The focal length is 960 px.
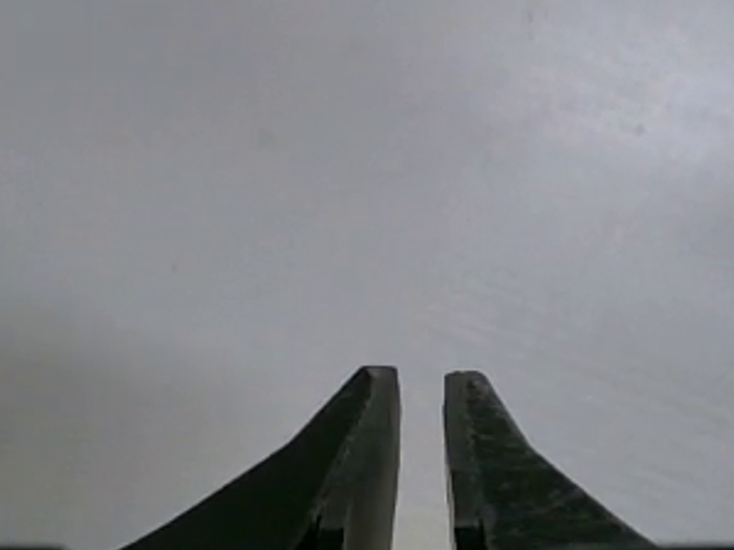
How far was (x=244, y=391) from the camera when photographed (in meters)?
0.263

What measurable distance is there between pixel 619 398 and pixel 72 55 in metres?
0.175

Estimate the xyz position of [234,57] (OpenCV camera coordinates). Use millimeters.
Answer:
(-35, -57, 259)

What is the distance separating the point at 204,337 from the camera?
0.262 m

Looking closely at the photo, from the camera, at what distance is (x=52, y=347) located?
26.0 cm

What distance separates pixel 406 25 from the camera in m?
0.260

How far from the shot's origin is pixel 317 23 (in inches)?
10.21

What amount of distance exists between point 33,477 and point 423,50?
0.154m

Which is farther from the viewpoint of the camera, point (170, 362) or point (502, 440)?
point (170, 362)

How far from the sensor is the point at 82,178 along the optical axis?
0.259 metres

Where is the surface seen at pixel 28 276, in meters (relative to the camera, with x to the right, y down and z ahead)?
(-0.088, 0.000, 0.259)

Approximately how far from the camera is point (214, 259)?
261 mm

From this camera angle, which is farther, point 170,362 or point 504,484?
point 170,362

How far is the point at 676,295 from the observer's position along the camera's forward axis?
268 millimetres

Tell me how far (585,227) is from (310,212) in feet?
0.250

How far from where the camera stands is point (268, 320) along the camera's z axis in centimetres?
26.2

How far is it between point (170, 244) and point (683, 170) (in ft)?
0.470

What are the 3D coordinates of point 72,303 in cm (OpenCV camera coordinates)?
(-7.7, 0.7, 26.0)

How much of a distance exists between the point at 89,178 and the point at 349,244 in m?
0.070

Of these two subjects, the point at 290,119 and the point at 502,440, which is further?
the point at 290,119

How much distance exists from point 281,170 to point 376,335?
0.051 m
